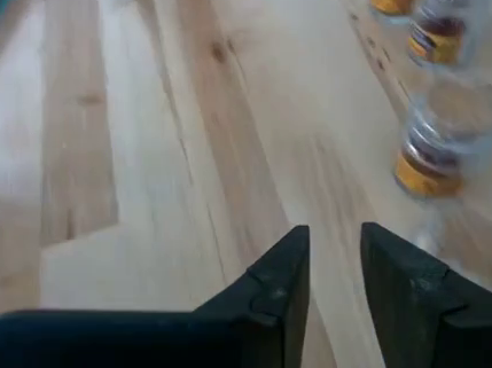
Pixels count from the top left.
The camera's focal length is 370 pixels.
Would you say the tan-lidded jar at pixel (454, 115) is less than 31 mm from the gripper's fingertips? Write 1 for yes and 0 for no.
Answer: 0
Would you say the wooden board at pixel (141, 158) is less than 200 mm from the gripper's fingertips? Write 1 for yes and 0 for no.
Answer: 1
